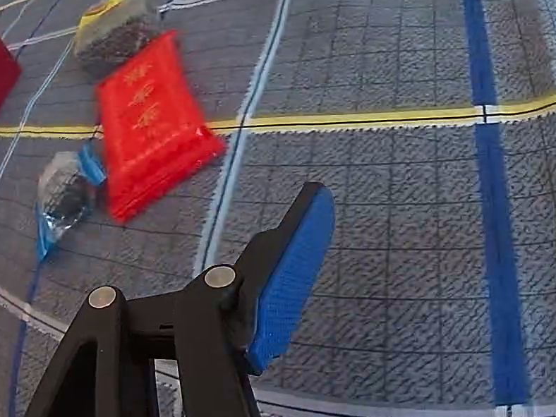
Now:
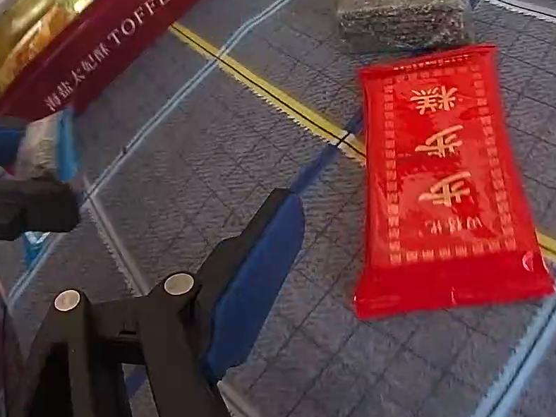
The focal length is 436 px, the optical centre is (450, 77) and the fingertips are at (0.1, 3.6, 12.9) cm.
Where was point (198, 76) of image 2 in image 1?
[10, 150]
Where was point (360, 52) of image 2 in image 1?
[98, 77]
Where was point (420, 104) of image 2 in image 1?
[129, 82]
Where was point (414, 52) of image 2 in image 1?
[127, 58]
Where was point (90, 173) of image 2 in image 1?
out of view
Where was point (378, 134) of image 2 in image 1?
[109, 114]
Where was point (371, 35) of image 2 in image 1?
[100, 60]
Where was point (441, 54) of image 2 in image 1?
[141, 50]
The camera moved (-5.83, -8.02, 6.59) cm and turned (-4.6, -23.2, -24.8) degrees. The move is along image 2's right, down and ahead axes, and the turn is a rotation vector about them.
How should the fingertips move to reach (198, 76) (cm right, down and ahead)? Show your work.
Match in image 1: (10, 150)
Lens distortion: too large to triangulate
Depth ~ 21.5 cm
Right of the camera ~ -14.1 cm
Down from the camera ~ 0.0 cm
Offset = (right, down, depth) - fingertips = (-14.1, 0.0, 21.5) - (0.1, 3.6, 12.9) = (-14.2, -3.6, 8.6) cm
Between the fingers? no
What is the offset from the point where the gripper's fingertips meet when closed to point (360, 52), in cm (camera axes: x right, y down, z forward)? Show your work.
Match in image 1: (98, 77)
Lens distortion: too large to triangulate
Depth ~ 21.1 cm
Right of the camera = (x - centre x) * depth / focal length = (360 - 450) * 21.1 / 436 = -4.4 cm
Down from the camera = (y - centre y) * depth / focal length = (52 - 77) * 21.1 / 436 = -1.2 cm
Offset = (right, down, depth) - fingertips = (-4.4, -1.2, 21.1) - (0.1, 3.6, 12.9) = (-4.5, -4.8, 8.2) cm
Between the fingers? no
